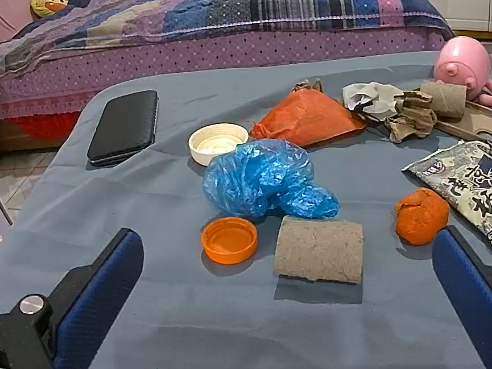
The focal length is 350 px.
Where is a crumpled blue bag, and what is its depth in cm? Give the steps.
Pixel: (263, 178)
Opposite edges: (202, 183), (314, 178)
Size in the image = √((314 - 202)² + (183 - 178)²) = 112 px
Physical size ≈ 8.5 cm
Depth = focal length · physical size / size in the image = 350 · 8.5 / 112 = 26.6 cm
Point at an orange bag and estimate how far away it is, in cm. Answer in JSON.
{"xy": [309, 119], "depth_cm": 35.3}
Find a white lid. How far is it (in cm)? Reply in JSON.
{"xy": [218, 142], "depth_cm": 35.3}
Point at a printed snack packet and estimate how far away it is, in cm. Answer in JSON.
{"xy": [482, 190], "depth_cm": 24.6}
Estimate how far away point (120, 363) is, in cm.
15.9
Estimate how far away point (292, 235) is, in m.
0.22
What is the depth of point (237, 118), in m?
0.40
